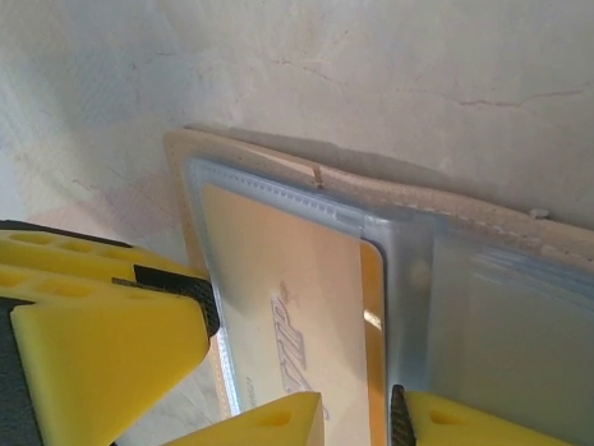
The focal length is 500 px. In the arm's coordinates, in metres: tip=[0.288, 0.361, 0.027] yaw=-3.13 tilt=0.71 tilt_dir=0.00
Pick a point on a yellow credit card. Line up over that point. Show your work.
Yellow credit card: at (295, 304)
Where the gripper would land: (383, 396)
Gap right in the image ≈ -0.024 m
Gap up in the image ≈ 0.010 m
Image right, in the arm's axes = (cos(yaw), sin(yaw)) = (cos(-3.13), sin(-3.13)) = (-1.000, -0.012)
Image up, in the arm's axes = (-sin(yaw), cos(yaw)) = (0.012, -1.000)
Move = gap right × image right + gap up × image up = -0.024 × (-1.000, -0.012) + 0.010 × (0.012, -1.000) = (0.024, -0.010) m
New position = tip + move = (0.288, 0.361) + (0.024, -0.010) = (0.312, 0.351) m
Length of the move = √(0.024² + (-0.010)²) = 0.026 m
Lined up already (within 0.02 m)? 0.026 ≥ 0.02, so no
